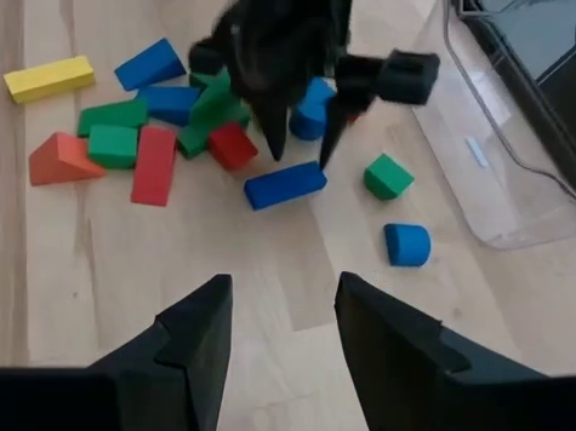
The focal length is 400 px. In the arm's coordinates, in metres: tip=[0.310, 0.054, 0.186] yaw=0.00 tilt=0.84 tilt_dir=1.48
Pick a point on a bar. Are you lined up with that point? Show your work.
Bar: pixel (286, 185)
Going straight down, the gripper lands at: (239, 370)
Error right in the image ≈ 0.038 m
Error up in the image ≈ 0.151 m
Image right, in the arm's axes = (cos(yaw), sin(yaw)) = (cos(0.00), sin(0.00)) = (1.000, 0.000)
Image up, in the arm's axes = (-sin(yaw), cos(yaw)) = (0.000, 1.000)
Move = error right × image right + error up × image up = 0.038 × (1.000, 0.000) + 0.151 × (0.000, 1.000) = (0.038, 0.151) m
Target = tip + move = (0.310, 0.054) + (0.038, 0.151) = (0.348, 0.205) m
Length of the move = √(0.038² + 0.151²) = 0.156 m
Lined up (within 0.02 m)? 0.156 ≥ 0.02, so no
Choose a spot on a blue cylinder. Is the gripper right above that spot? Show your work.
Blue cylinder: pixel (408, 243)
Going straight down, the gripper lands at: (239, 370)
Error right in the image ≈ 0.141 m
Error up in the image ≈ 0.102 m
Image right, in the arm's axes = (cos(yaw), sin(yaw)) = (cos(0.00), sin(0.00)) = (1.000, 0.000)
Image up, in the arm's axes = (-sin(yaw), cos(yaw)) = (0.000, 1.000)
Move = error right × image right + error up × image up = 0.141 × (1.000, 0.000) + 0.102 × (0.000, 1.000) = (0.141, 0.102) m
Target = tip + move = (0.310, 0.054) + (0.141, 0.102) = (0.451, 0.156) m
Length of the move = √(0.141² + 0.102²) = 0.174 m
Lined up (within 0.02 m)? 0.174 ≥ 0.02, so no
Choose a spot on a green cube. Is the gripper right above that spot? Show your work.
Green cube: pixel (389, 176)
Going straight down, the gripper lands at: (239, 370)
Error right in the image ≈ 0.134 m
Error up in the image ≈ 0.168 m
Image right, in the arm's axes = (cos(yaw), sin(yaw)) = (cos(0.00), sin(0.00)) = (1.000, 0.000)
Image up, in the arm's axes = (-sin(yaw), cos(yaw)) = (0.000, 1.000)
Move = error right × image right + error up × image up = 0.134 × (1.000, 0.000) + 0.168 × (0.000, 1.000) = (0.134, 0.168) m
Target = tip + move = (0.310, 0.054) + (0.134, 0.168) = (0.444, 0.222) m
Length of the move = √(0.134² + 0.168²) = 0.215 m
Lined up (within 0.02 m)? 0.215 ≥ 0.02, so no
